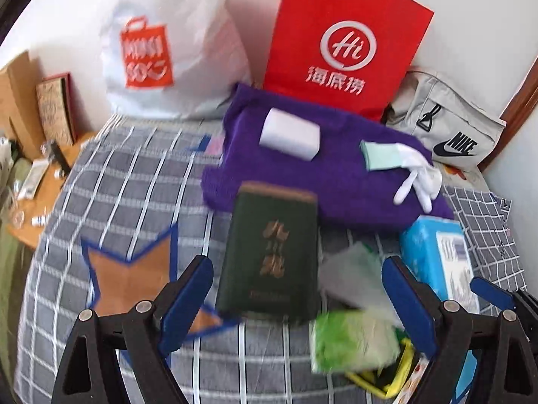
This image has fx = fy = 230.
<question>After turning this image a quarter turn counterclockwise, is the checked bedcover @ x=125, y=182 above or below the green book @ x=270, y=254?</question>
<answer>below</answer>
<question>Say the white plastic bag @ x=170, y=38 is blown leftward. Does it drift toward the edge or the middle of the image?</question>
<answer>the edge</answer>
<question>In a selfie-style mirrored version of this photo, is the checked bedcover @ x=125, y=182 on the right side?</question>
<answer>yes</answer>
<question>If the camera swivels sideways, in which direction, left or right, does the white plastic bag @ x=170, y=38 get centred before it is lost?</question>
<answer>left</answer>
